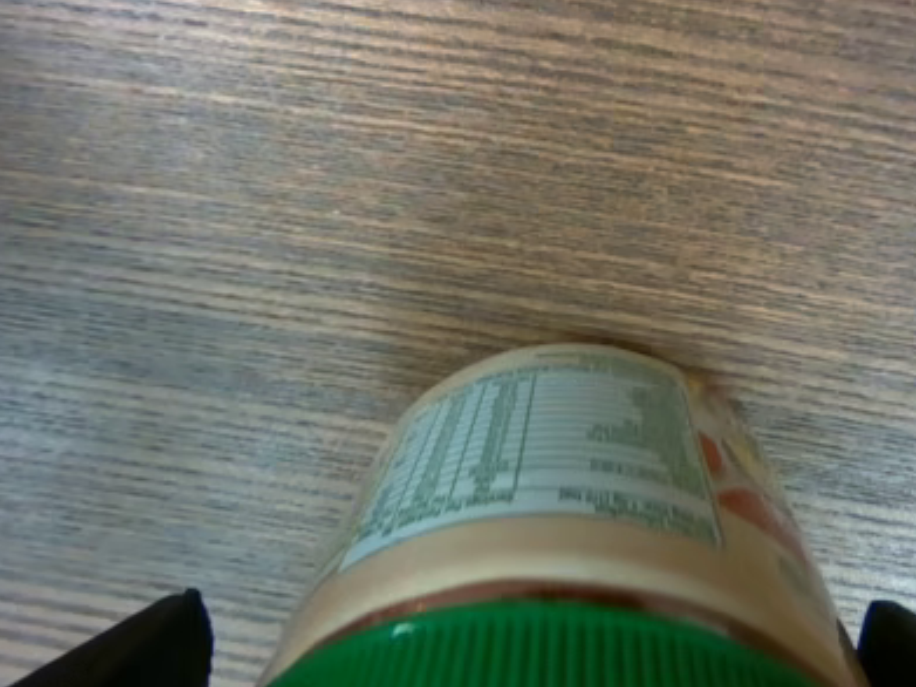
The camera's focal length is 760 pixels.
Question: Need to align with the jar: what's my horizontal and vertical correction (centimetres)? Round it. Spell it out.
Answer: right zero centimetres, up three centimetres

